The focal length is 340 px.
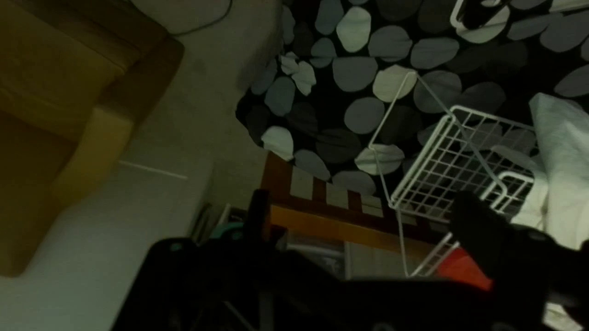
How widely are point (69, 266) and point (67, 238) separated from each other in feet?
0.426

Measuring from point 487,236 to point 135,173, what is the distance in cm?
179.3

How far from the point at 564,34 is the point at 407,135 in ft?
1.078

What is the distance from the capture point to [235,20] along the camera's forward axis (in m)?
1.369

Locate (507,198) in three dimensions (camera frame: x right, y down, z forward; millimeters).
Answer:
(271, 41, 435)

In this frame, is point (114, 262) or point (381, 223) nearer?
point (381, 223)

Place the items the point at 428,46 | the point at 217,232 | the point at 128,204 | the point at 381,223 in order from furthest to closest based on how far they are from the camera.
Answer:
the point at 217,232 > the point at 128,204 > the point at 381,223 > the point at 428,46

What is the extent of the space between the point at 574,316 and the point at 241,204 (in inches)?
82.18

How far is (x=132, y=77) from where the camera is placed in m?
1.156

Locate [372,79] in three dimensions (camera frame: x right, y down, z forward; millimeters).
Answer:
(156, -181, 703)

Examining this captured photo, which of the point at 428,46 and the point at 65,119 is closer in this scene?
the point at 428,46

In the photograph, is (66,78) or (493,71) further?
(66,78)

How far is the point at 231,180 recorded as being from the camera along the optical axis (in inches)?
78.84

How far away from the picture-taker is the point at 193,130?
1761 mm

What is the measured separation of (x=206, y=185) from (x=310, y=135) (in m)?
1.084

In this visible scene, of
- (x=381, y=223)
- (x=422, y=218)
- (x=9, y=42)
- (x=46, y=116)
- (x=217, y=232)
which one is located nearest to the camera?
(x=381, y=223)

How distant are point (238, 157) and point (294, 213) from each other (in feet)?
3.774

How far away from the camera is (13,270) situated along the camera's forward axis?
1.198m

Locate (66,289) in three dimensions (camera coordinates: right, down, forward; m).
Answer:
(-0.865, 0.462, 1.265)

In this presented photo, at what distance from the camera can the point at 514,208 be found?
445 mm

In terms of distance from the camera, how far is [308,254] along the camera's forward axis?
80.37 inches

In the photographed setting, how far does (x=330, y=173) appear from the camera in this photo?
85.7cm

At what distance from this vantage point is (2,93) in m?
1.234
